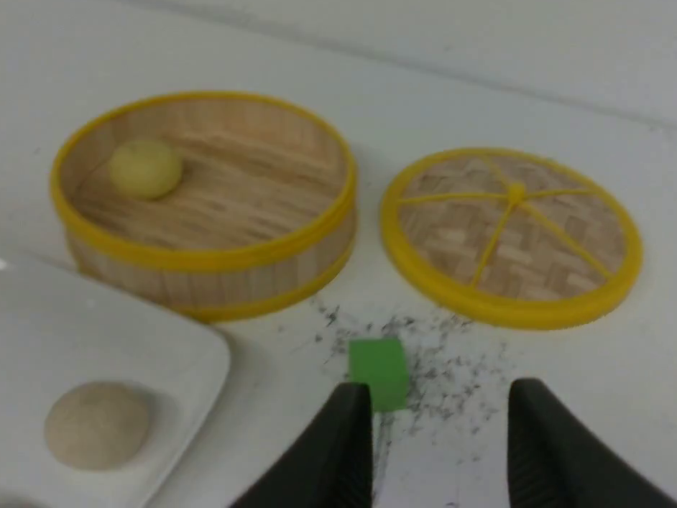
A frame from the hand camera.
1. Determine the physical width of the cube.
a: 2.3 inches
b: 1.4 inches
b
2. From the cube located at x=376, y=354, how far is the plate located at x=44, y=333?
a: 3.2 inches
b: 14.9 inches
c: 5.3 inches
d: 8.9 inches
d
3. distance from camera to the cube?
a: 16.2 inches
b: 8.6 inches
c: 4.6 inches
a
